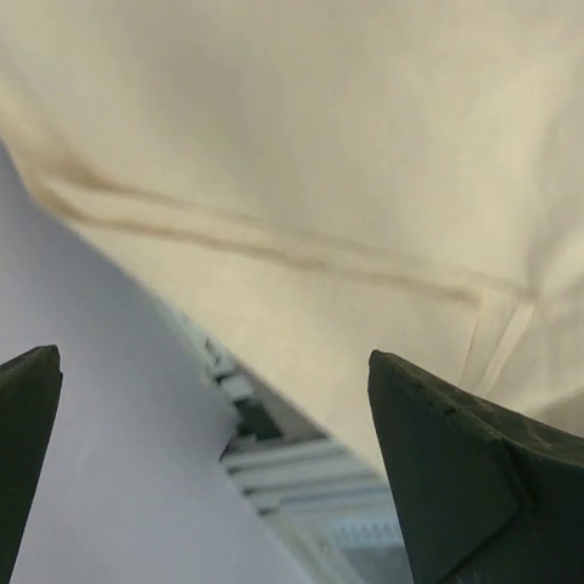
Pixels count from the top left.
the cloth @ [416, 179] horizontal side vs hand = right
